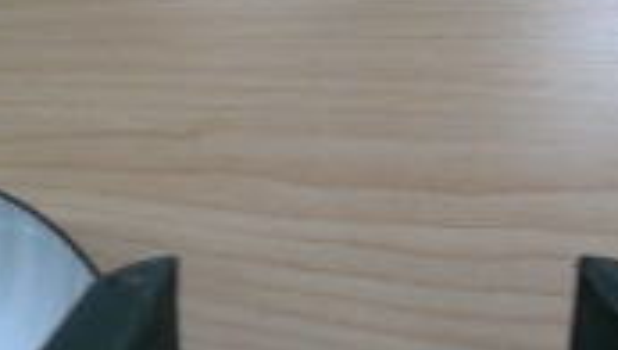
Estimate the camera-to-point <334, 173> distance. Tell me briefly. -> The distance between the lens and point <334, 173> is 21.7 cm.
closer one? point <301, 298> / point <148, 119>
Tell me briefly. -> Between point <301, 298> and point <148, 119>, the lens is nearest to point <301, 298>.
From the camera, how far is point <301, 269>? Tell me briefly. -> In camera coordinates, point <301, 269> has a depth of 19.6 cm.
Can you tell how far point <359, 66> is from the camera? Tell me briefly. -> The estimated depth of point <359, 66> from the camera is 24.7 cm.
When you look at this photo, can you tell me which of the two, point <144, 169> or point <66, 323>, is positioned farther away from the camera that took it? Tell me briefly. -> When point <144, 169> and point <66, 323> are compared by camera distance, the farther is point <144, 169>.
